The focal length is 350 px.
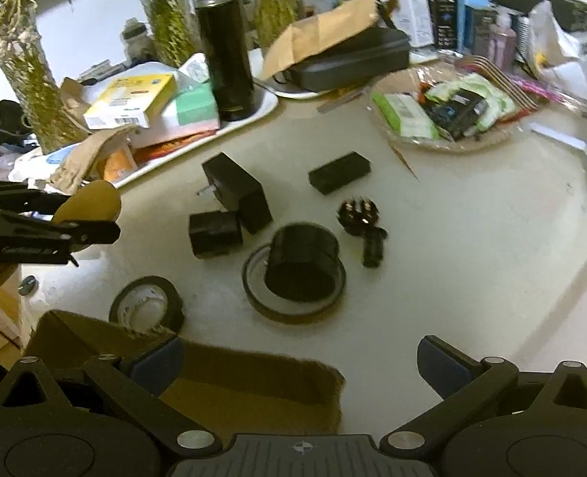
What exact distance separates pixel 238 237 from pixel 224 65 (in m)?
0.29

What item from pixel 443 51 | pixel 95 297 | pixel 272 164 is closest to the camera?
pixel 95 297

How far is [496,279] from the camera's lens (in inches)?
11.47

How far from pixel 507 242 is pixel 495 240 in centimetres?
1.3

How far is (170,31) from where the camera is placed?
1.667ft

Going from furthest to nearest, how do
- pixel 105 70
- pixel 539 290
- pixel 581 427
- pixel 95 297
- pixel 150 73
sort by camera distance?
1. pixel 105 70
2. pixel 150 73
3. pixel 95 297
4. pixel 539 290
5. pixel 581 427

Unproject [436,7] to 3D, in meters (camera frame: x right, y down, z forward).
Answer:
(0.283, -0.470, 0.572)

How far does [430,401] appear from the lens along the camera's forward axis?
0.23 meters

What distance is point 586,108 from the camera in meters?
0.42

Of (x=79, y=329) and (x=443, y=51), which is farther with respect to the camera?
(x=443, y=51)

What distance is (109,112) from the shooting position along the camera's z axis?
0.43m

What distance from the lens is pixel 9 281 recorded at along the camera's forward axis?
2.319ft

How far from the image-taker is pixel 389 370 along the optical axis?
254 mm

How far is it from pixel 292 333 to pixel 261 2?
63.4 centimetres

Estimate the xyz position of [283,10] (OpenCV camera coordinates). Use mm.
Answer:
(-21, -450, 603)

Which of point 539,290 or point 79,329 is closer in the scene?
point 79,329

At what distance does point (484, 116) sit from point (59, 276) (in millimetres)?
582

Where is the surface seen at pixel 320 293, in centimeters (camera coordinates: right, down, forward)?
(2.2, 4.4, 28.6)

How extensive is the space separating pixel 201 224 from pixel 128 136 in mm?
236

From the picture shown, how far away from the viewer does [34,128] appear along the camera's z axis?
47.7 cm

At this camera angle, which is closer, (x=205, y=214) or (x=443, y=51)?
(x=205, y=214)

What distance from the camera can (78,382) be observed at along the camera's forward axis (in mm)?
72

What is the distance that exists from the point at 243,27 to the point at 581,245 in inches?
20.24
